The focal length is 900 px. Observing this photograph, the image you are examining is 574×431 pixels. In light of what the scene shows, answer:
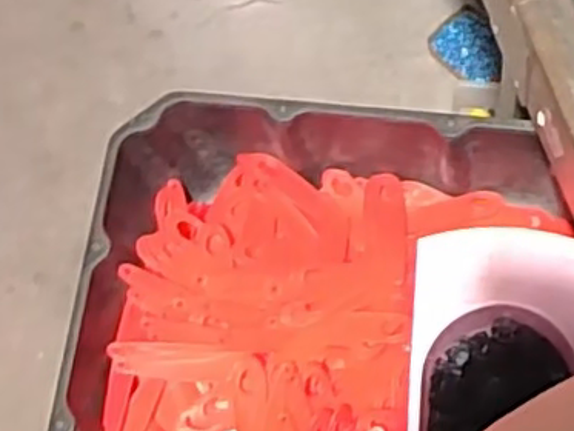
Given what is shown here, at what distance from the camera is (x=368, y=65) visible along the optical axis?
1565 mm

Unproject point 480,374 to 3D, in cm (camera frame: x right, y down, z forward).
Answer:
(16.4, 13.4, 73.4)

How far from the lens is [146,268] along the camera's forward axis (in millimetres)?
817

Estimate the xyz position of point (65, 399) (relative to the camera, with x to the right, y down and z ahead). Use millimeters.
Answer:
(-172, 149, 762)

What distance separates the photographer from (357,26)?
1.60 metres

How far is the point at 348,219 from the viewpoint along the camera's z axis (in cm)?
85.5

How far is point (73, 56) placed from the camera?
1.62 m

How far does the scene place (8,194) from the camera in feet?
5.19

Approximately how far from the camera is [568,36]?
65.0 centimetres

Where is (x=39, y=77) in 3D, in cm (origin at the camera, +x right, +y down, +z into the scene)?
(-40.0, -22.8, 162.0)

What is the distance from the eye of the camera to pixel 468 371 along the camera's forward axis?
736 millimetres

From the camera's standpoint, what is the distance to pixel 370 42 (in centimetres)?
158.5
